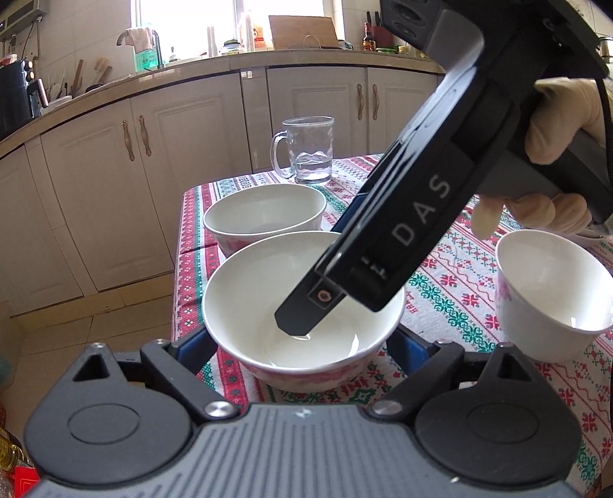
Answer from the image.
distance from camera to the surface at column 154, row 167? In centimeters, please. Maybe 82.6cm.
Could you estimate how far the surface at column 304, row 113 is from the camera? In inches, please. Somewhere near 35.8in.
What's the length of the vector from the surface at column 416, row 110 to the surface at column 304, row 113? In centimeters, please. Estimated: 49.9cm.
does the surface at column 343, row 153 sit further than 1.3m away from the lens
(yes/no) No
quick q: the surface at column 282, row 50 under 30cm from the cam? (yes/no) No
